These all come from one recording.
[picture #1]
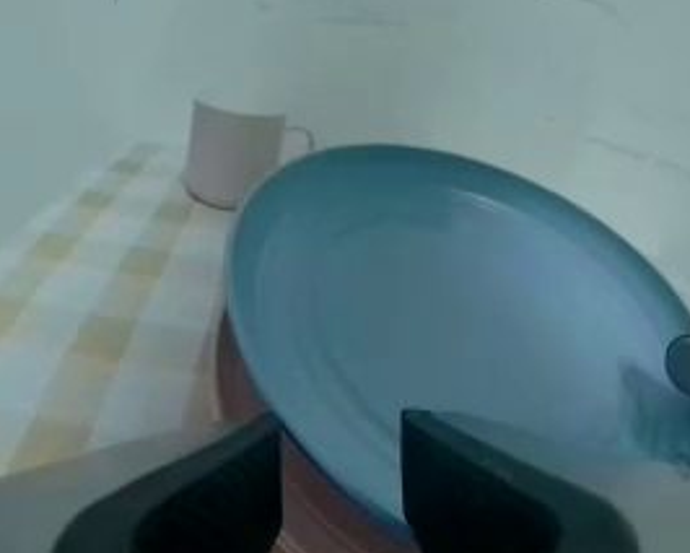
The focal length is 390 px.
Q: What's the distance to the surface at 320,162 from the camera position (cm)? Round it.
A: About 18 centimeters.
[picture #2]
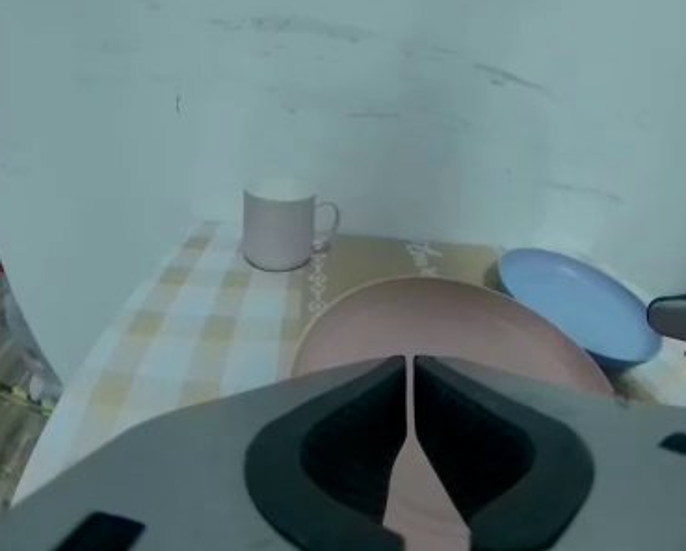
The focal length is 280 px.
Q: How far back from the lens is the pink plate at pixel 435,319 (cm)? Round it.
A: 27 centimeters or so.
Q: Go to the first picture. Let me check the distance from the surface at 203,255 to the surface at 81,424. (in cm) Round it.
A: approx 15 centimeters
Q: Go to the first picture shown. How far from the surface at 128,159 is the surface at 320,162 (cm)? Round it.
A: Just about 30 centimeters.
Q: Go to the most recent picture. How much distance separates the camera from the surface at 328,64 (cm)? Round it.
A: That's 30 centimeters.
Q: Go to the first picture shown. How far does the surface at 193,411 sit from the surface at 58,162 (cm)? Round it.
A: About 42 centimeters, straight-line.
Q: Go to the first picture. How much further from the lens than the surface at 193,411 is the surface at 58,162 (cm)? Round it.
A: 22 centimeters.
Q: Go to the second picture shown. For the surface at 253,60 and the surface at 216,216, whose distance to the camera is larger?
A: The surface at 216,216 sits farther back.
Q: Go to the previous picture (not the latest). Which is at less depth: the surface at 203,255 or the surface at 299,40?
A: The nearer one is the surface at 203,255.
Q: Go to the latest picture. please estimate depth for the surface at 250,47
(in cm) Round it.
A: The depth is 29 centimeters.
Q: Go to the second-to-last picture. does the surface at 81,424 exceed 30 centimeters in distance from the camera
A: Nope
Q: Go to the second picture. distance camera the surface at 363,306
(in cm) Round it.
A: 26 centimeters, roughly.
